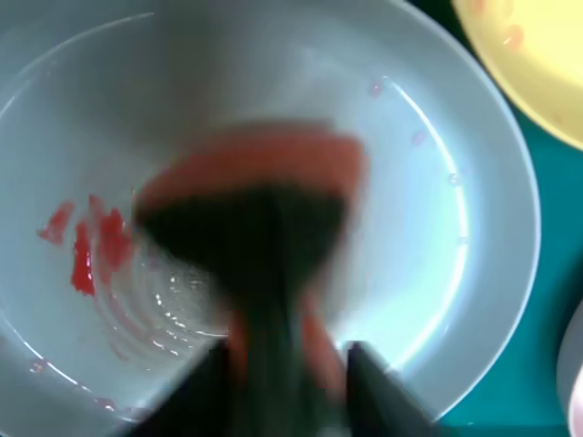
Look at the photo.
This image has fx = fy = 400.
camera depth of the spot at pixel (509, 199) = 11.7 centimeters
camera depth of the spot at pixel (396, 401) = 6.4 centimeters
camera depth of the spot at pixel (467, 288) = 14.0 centimeters
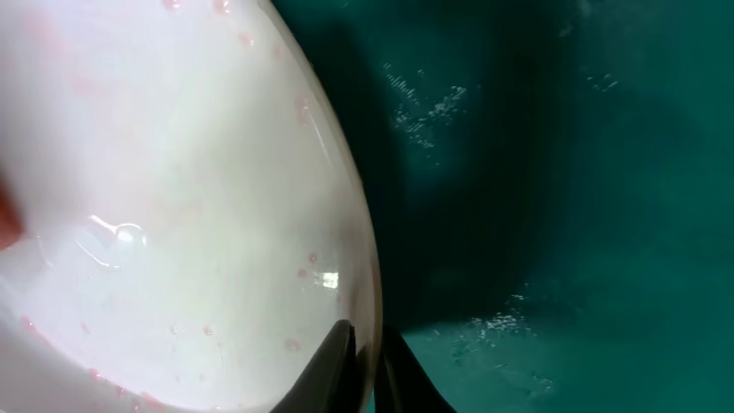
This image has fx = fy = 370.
camera depth of the spot at pixel (251, 79) = 8.9 centimeters
camera depth of the spot at pixel (523, 153) = 7.8 centimeters
camera depth of the spot at pixel (418, 137) = 8.3 centimeters
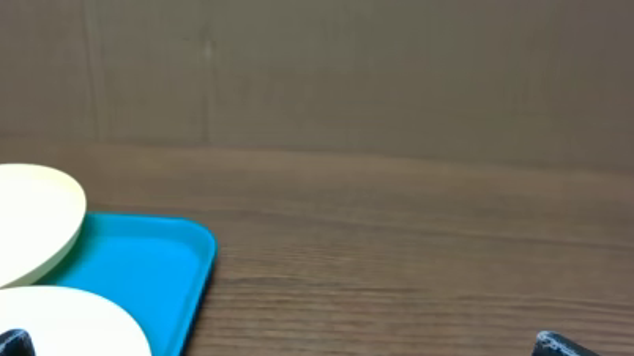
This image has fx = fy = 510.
camera depth of the spot at pixel (491, 59) = 57.7 centimeters
camera depth of the spot at pixel (103, 289) = 37.9 centimeters
camera depth of the spot at pixel (19, 35) = 59.8 centimeters
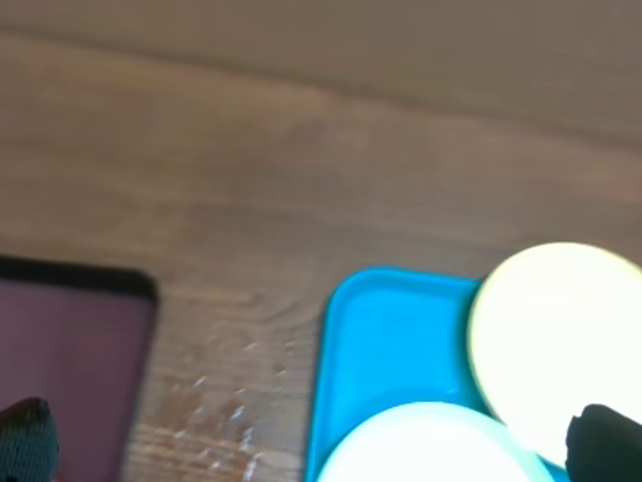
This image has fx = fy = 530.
camera depth of the spot at pixel (164, 255) = 46.4 centimeters
camera depth of the spot at pixel (285, 187) = 50.9 centimeters
camera depth of the spot at pixel (533, 90) = 54.7 centimeters
